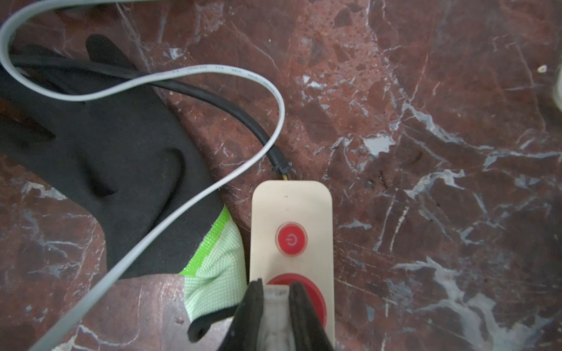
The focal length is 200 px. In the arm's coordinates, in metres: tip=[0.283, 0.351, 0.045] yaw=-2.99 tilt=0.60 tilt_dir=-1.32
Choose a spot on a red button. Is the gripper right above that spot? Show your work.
Red button: at (291, 239)
Where the gripper would land: (275, 289)
Offset right in the image ≈ 0.008 m
Offset up in the image ≈ 0.021 m
Image right, in the arm's axes = (cos(yaw), sin(yaw)) = (cos(-2.99), sin(-2.99)) = (-0.989, -0.151)
Image up, in the arm's axes = (-sin(yaw), cos(yaw)) = (0.151, -0.989)
Move = offset right × image right + offset up × image up = 0.008 × (-0.989, -0.151) + 0.021 × (0.151, -0.989) = (-0.005, -0.022) m
Goal = tip + move = (0.283, 0.351) + (-0.005, -0.022) = (0.278, 0.329) m
Distance to move = √((-0.005)² + (-0.022)²) = 0.023 m
Lined up (within 0.02 m)? 0.023 ≥ 0.02, so no
